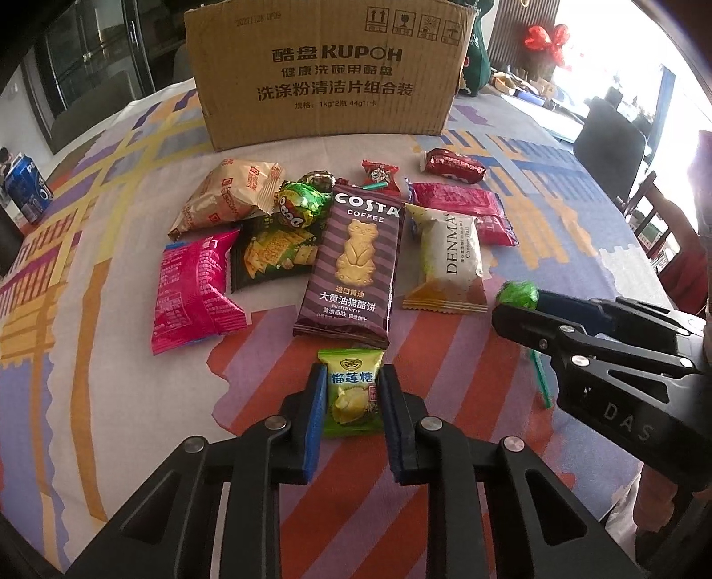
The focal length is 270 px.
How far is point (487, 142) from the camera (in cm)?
25.0
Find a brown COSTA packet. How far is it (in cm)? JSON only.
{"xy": [347, 302], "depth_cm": 12.9}
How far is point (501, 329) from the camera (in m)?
0.129
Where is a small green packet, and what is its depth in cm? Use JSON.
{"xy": [352, 407], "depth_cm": 10.8}
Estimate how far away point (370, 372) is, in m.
0.117
